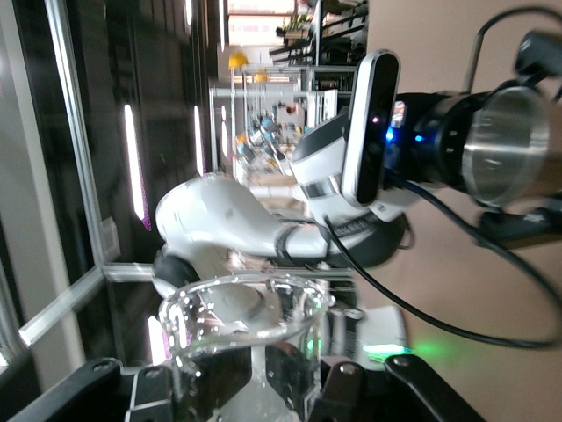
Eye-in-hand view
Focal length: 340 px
Prompt: Estimate how far the spot at pixel (282, 282) lies from the spot at pixel (333, 347) in the physical scene. In centimeters, please.
Response: 74.3 centimetres

Prompt: What's the camera depth reading for the spot at pixel (282, 282) (centimeters)?
Response: 15.1 centimetres

Prompt: Okay, the spot at pixel (489, 48) versus the spot at pixel (407, 84): which one's closer to the camera?
Response: the spot at pixel (489, 48)

Prompt: Pick the nearer of the spot at pixel (333, 347) and the spot at pixel (195, 340).
Response: the spot at pixel (195, 340)

Prompt: Quick one: depth of the spot at pixel (457, 40) (centimeters)?
Response: 58.5 centimetres

Prompt: Could you estimate how far the spot at pixel (527, 357) is from the camera (centimeters)?
Response: 41.4 centimetres

